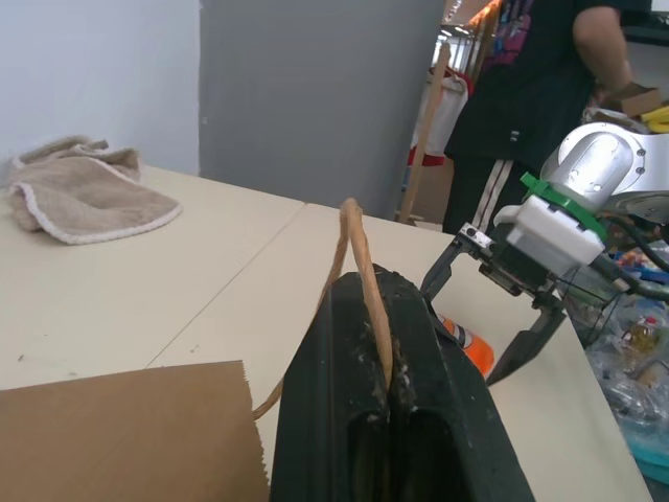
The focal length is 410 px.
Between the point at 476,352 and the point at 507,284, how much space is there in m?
0.075

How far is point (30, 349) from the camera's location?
1.098 ft

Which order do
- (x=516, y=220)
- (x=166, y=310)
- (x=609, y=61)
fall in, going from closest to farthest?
(x=516, y=220)
(x=166, y=310)
(x=609, y=61)

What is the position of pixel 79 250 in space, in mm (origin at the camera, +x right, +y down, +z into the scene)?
(-297, 2, 470)

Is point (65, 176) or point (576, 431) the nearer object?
point (576, 431)

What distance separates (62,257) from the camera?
453mm

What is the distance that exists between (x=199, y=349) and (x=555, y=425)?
12.27 inches

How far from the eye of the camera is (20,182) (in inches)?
20.41

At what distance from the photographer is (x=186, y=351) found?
359 mm

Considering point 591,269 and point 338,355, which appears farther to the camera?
point 591,269

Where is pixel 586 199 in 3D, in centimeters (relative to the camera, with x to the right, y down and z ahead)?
(16.0, -3.2, 26.3)

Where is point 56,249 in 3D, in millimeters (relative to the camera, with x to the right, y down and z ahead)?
(-320, 1, 465)

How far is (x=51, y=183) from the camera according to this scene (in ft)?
1.858

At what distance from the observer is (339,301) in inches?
2.80

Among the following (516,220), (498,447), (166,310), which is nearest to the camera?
(498,447)

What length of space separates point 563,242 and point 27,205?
57.0 cm

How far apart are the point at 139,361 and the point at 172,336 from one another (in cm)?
3.8

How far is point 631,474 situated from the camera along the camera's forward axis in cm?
31.4

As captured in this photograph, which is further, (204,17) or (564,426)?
(204,17)

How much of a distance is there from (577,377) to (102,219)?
57.7cm

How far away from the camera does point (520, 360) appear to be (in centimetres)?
29.4

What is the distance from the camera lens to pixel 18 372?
0.312m

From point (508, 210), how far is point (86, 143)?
661mm
